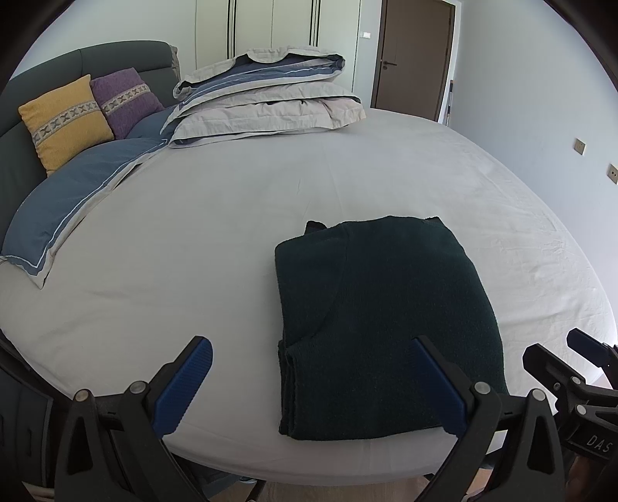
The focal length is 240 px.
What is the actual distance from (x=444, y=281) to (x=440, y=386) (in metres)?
0.192

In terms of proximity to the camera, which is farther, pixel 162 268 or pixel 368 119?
pixel 368 119

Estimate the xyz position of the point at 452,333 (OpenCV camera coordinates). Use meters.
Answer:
(0.139, 0.065, 0.195)

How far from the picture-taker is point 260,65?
26.02 inches

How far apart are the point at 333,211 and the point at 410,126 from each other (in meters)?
0.878

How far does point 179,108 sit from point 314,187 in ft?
2.399

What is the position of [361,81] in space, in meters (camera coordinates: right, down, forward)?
(0.550, -1.935, 1.910)

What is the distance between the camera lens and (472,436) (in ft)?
0.138

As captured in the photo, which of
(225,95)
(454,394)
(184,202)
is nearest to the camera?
(454,394)

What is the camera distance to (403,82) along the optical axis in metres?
1.987

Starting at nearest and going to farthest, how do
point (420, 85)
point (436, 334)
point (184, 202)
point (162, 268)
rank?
1. point (436, 334)
2. point (162, 268)
3. point (184, 202)
4. point (420, 85)

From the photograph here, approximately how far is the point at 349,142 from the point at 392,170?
20.7cm

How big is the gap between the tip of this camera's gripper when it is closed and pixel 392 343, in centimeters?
10.1

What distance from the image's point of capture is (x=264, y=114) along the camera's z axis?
26.33 inches

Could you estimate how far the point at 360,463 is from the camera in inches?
5.07

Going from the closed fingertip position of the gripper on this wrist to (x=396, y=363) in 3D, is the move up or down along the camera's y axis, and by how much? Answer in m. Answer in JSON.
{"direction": "down", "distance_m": 0.047}

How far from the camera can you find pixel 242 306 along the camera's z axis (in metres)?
0.227

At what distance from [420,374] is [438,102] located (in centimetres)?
318.1

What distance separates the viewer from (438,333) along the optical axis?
0.643 ft

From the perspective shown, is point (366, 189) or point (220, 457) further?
point (366, 189)

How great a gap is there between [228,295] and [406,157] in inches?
22.61

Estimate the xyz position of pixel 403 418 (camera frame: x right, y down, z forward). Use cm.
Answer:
(7.1, 11.5, 14.4)

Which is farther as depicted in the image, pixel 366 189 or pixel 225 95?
pixel 225 95

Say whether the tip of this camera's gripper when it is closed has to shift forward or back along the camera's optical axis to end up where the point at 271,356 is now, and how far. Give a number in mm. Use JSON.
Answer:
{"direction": "forward", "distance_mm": 61}

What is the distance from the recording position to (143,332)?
19.9cm

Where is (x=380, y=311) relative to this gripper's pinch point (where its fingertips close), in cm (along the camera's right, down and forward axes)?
(6.7, 0.9, 8.4)

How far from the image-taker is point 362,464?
0.419ft
